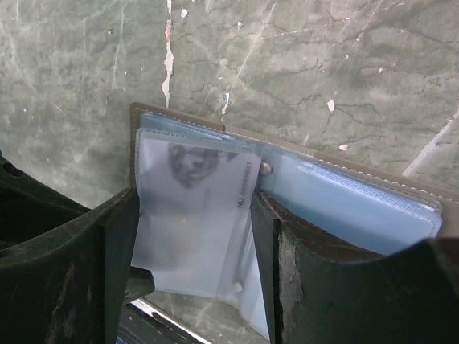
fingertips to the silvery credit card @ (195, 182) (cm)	0.7
